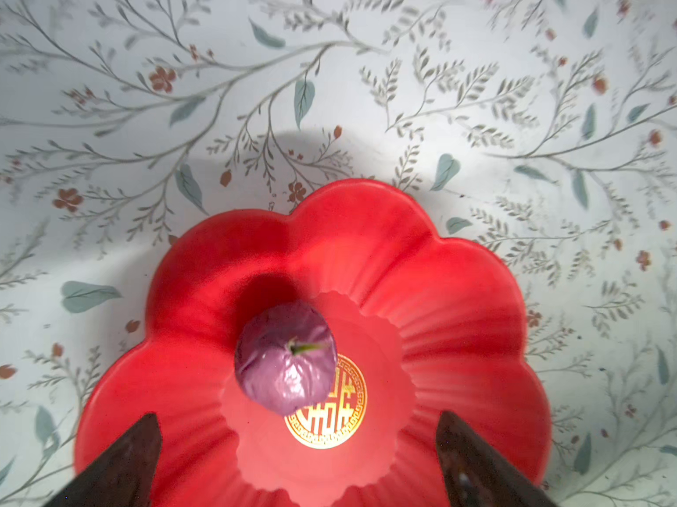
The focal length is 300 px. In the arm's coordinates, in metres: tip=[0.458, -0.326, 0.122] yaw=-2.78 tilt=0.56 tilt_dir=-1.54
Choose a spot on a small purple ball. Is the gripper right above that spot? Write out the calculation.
Small purple ball: at (285, 357)
Spot straight below the gripper: (273, 380)
Offset right in the picture ≈ 0.006 m
Offset up in the picture ≈ 0.011 m
Picture right, in the arm's axes = (cos(yaw), sin(yaw)) = (cos(-2.78), sin(-2.78)) = (-0.935, -0.354)
Picture up, in the arm's axes = (-sin(yaw), cos(yaw)) = (0.354, -0.935)
Move = offset right × picture right + offset up × picture up = 0.006 × (-0.935, -0.354) + 0.011 × (0.354, -0.935) = (-0.002, -0.012) m
Goal = tip + move = (0.458, -0.326) + (-0.002, -0.012) = (0.456, -0.338) m
Distance to move = √((-0.002)² + (-0.012)²) = 0.012 m
Lined up (within 0.02 m)? 0.012 < 0.02, so yes
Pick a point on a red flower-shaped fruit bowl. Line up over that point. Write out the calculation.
Red flower-shaped fruit bowl: at (467, 316)
Spot straight below the gripper: (273, 380)
Offset right in the picture ≈ 0.128 m
Offset up in the picture ≈ 0.022 m
Picture right, in the arm's axes = (cos(yaw), sin(yaw)) = (cos(-2.78), sin(-2.78)) = (-0.935, -0.354)
Picture up, in the arm's axes = (-sin(yaw), cos(yaw)) = (0.354, -0.935)
Move = offset right × picture right + offset up × picture up = 0.128 × (-0.935, -0.354) + 0.022 × (0.354, -0.935) = (-0.112, -0.066) m
Goal = tip + move = (0.458, -0.326) + (-0.112, -0.066) = (0.346, -0.392) m
Distance to move = √((-0.112)² + (-0.066)²) = 0.130 m
Lined up before the move (within 0.02 m)? 0.130 ≥ 0.02, so no
